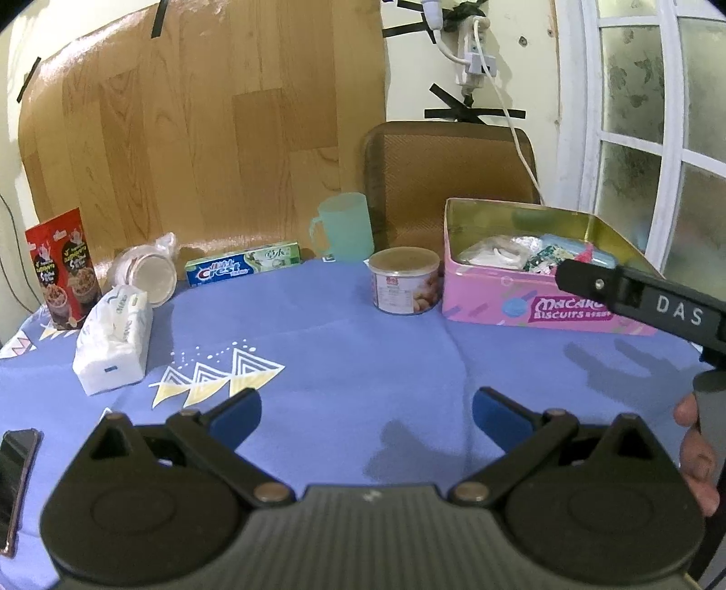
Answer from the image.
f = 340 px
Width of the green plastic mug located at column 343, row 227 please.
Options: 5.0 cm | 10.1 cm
10.1 cm
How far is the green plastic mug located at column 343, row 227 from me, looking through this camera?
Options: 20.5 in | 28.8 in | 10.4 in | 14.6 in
20.5 in
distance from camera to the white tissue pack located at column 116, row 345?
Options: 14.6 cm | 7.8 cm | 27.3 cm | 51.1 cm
27.3 cm
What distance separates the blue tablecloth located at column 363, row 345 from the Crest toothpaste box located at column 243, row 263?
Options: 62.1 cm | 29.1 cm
29.1 cm
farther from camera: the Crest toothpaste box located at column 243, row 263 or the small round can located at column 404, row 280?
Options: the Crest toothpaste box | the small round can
the Crest toothpaste box
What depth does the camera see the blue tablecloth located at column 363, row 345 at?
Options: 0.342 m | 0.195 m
0.342 m
